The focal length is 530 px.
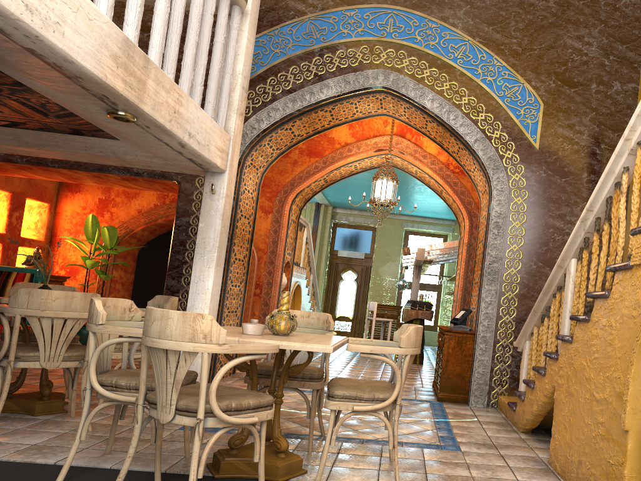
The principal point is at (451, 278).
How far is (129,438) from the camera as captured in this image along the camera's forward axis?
14.5 ft

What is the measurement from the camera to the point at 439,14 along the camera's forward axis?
7805 mm

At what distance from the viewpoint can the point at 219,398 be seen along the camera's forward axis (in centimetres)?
313

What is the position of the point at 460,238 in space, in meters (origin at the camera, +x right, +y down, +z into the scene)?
(0.24, -0.88, 11.82)

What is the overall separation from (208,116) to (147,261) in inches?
303

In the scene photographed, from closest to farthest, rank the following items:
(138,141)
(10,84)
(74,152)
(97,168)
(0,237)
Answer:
(10,84)
(138,141)
(74,152)
(97,168)
(0,237)

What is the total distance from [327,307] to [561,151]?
12400 mm

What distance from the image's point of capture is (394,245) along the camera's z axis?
18.6 metres

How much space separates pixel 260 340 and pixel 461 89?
545 cm

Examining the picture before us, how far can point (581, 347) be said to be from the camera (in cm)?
439

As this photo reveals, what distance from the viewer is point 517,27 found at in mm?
7896

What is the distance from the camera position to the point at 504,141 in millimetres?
7793

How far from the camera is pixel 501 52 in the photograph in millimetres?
7858

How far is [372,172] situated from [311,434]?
30.4ft

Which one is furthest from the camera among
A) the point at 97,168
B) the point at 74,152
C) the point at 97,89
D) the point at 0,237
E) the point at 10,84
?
the point at 0,237

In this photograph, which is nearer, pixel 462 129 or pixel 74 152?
pixel 74 152

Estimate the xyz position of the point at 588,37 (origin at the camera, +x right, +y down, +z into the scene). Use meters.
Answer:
(2.03, -3.61, 7.98)

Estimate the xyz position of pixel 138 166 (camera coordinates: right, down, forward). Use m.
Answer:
(-3.18, -1.14, 5.42)

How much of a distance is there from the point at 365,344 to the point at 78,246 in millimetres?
8288

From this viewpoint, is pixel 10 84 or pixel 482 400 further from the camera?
pixel 482 400

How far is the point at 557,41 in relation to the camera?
7.93 metres

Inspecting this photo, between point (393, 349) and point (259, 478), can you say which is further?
point (393, 349)

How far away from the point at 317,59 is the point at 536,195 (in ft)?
12.2
